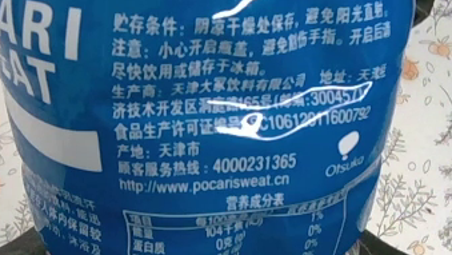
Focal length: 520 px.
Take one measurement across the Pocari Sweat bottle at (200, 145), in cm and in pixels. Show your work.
Physical size ~ 5.2 cm
Endpoints: (16, 145), (384, 145)
Size in the image = 384 - 16 = 368 px
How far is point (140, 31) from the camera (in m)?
0.055
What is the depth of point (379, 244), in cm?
10.8
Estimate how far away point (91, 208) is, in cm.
6.9
